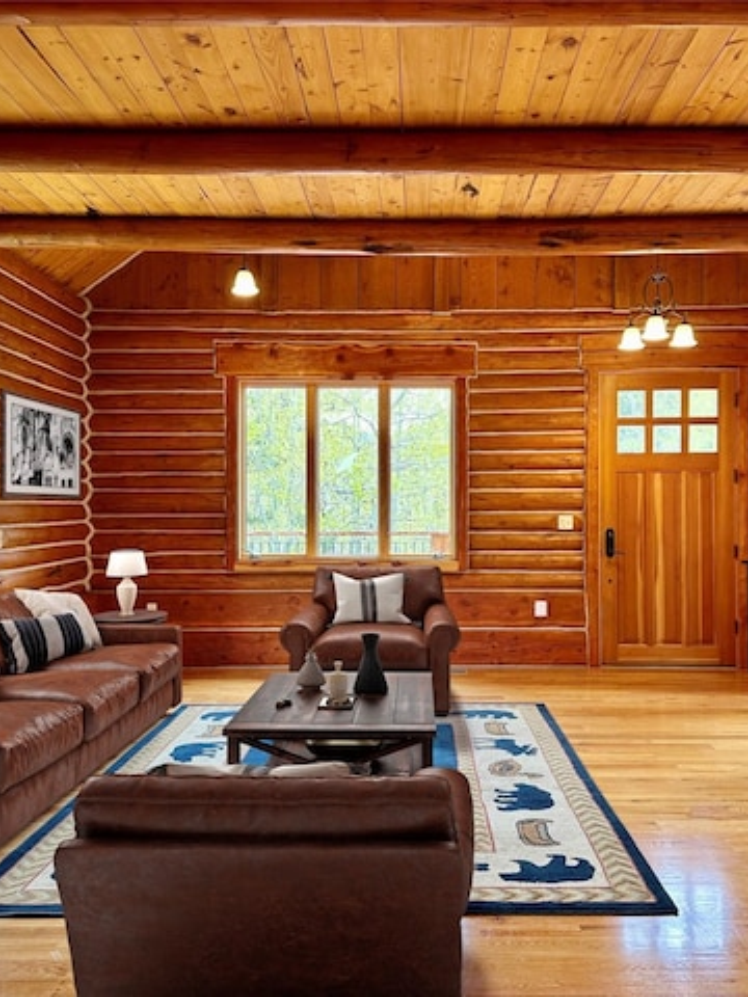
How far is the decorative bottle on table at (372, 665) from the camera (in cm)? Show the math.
Endpoints: (371, 632), (370, 698)
Physical span ≈ 31.8 cm
Span in pixels = √((371 − 370)² + (698 − 632)²) = 66 px
Focal length ≈ 920 px
Distance from the camera = focal length × physical span ÷ span in pixels = 920 × 31.8 ÷ 66 = 443.3 cm
